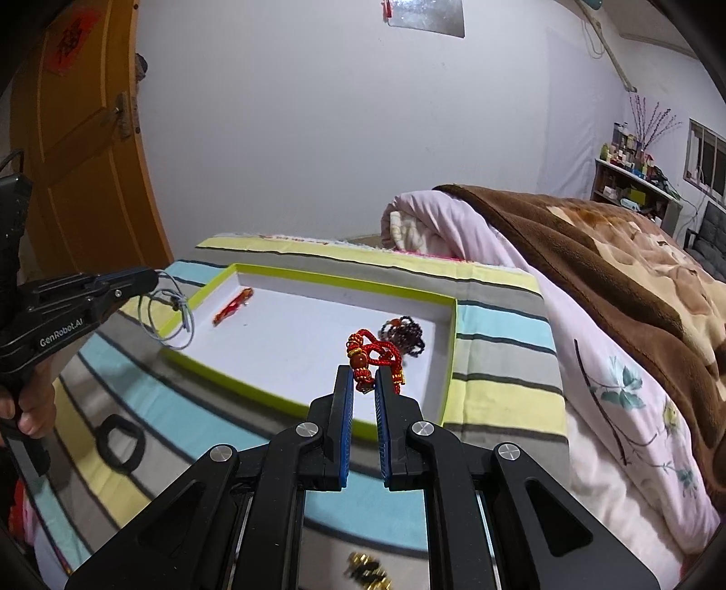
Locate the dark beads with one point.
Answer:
(406, 336)

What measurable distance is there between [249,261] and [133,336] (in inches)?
8.22

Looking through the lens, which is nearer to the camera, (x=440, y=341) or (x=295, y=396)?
(x=295, y=396)

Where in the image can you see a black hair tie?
[120, 443]

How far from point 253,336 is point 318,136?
1087 mm

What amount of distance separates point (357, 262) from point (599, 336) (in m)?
0.378

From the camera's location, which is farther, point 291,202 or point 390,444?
point 291,202

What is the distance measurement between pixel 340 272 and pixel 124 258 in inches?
42.68

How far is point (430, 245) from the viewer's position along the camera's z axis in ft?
1.895

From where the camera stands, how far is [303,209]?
1246 millimetres

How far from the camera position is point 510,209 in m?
0.540

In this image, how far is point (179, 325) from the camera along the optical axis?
10.21 inches

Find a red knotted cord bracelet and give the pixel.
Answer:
[375,352]

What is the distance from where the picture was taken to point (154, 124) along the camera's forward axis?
2.575 ft

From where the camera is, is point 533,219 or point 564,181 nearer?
point 533,219

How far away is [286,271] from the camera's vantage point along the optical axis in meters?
0.316

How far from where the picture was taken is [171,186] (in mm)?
1001

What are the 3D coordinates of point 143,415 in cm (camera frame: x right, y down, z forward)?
(-20.8, 10.6, 19.1)

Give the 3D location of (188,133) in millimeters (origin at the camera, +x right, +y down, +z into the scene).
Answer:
(-751, -748, 874)

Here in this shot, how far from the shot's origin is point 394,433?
7.3 centimetres
